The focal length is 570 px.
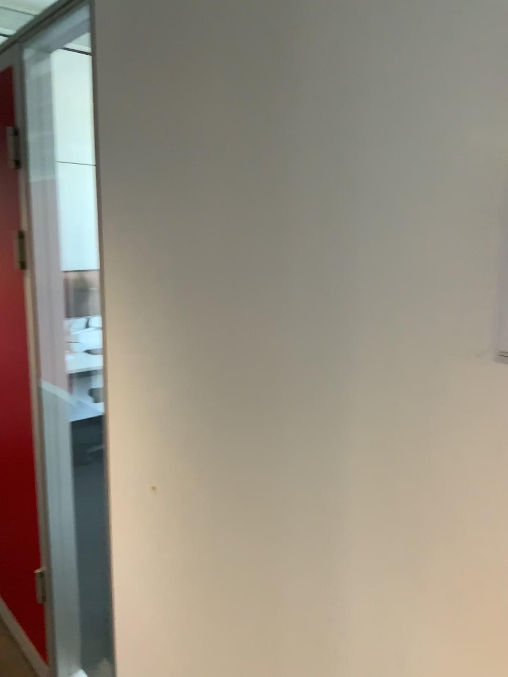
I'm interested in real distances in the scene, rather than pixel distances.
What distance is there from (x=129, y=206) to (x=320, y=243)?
564 millimetres

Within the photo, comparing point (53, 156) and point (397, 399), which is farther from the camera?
point (53, 156)

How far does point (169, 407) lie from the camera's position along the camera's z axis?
1.19 meters

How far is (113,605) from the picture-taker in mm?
1535

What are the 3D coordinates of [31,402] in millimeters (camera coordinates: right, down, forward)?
(-751, 241, 1919)

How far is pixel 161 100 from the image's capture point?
1104mm

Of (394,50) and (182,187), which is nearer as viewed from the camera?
(394,50)

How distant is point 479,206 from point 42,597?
6.71ft

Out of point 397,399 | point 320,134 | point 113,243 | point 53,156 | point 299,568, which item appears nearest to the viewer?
point 397,399

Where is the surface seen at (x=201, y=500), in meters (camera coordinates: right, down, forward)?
(-0.10, 0.34, 1.14)

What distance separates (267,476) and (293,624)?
0.85 ft

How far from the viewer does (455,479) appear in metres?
0.69

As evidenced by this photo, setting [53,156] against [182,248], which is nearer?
[182,248]

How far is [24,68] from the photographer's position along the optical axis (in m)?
1.72

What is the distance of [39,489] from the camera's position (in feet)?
6.44

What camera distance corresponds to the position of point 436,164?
0.67m

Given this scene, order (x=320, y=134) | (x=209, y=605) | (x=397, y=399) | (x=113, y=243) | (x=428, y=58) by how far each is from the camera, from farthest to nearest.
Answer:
(x=113, y=243) > (x=209, y=605) > (x=320, y=134) > (x=397, y=399) > (x=428, y=58)

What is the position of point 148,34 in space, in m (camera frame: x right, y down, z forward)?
(-0.21, -0.59, 1.12)

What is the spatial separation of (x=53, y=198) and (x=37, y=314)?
0.37 metres

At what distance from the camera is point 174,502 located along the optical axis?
1220mm

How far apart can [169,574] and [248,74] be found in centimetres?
105

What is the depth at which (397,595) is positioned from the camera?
2.55 ft

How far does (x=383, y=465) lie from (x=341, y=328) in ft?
0.65
